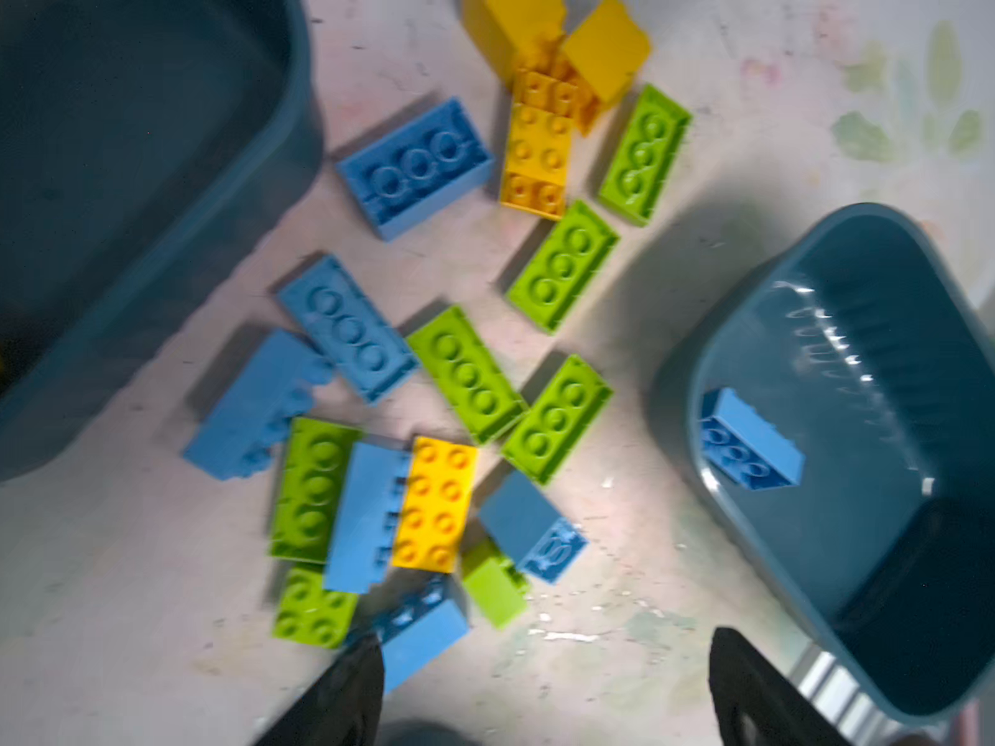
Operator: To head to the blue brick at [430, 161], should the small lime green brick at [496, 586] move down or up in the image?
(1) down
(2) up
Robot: (2)
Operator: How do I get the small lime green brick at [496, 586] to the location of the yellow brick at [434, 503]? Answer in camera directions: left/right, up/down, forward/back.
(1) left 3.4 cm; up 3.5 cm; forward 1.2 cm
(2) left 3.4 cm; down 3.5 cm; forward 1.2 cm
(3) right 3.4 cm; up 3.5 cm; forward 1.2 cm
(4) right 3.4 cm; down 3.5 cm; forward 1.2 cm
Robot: (1)
